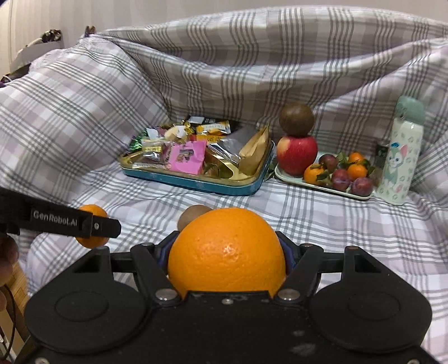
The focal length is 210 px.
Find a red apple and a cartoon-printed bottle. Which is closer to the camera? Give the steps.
Red apple: at (296, 153), depth ~ 34.2 cm
Cartoon-printed bottle: at (403, 170), depth ~ 26.6 cm
Depths: 26.6 < 34.2
Closer to the camera: cartoon-printed bottle
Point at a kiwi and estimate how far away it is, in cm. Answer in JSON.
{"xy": [296, 120], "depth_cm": 32.7}
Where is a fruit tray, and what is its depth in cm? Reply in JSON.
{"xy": [280, 173], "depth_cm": 37.3}
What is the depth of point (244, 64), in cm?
40.1
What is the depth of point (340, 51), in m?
0.315
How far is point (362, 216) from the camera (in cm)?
27.9
